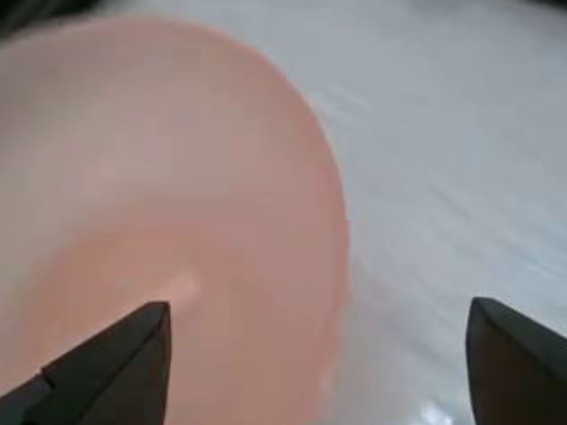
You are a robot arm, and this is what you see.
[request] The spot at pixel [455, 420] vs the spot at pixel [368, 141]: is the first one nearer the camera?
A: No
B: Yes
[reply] B: Yes
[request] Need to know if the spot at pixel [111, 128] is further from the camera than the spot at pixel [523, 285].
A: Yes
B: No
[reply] A: Yes
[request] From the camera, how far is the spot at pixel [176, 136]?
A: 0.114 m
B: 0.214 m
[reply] B: 0.214 m
